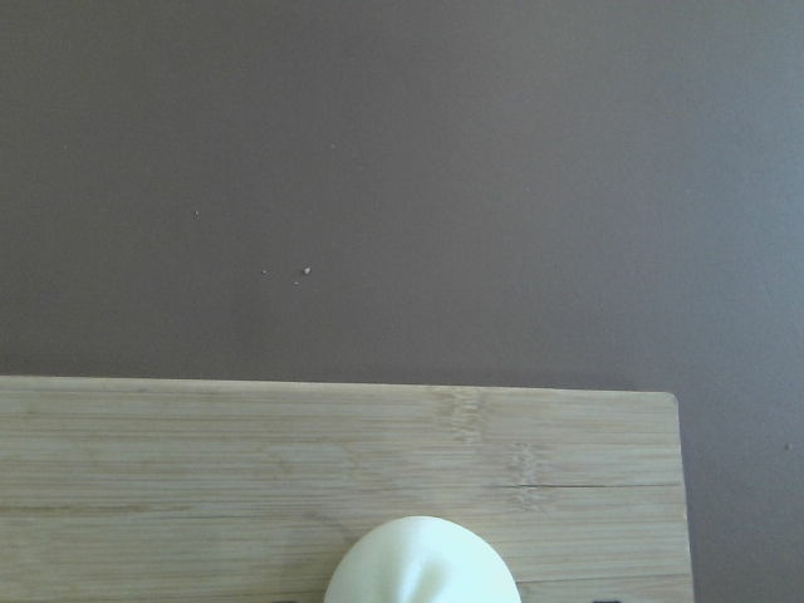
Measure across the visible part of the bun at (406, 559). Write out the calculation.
Physical size: about 4.9 cm
Edge pixels: (342, 559), (503, 559)
Size in the image = 503 - 342 = 161 px
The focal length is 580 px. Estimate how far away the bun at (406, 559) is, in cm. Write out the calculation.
Distance = focal length * physical size / size in the image = 580 * 4.9 / 161 = 17.7 cm
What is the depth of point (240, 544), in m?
0.181
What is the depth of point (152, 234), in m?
0.212
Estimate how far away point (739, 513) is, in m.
0.239
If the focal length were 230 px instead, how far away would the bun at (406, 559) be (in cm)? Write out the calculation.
Distance = focal length * physical size / size in the image = 230 * 4.9 / 161 = 7.0 cm
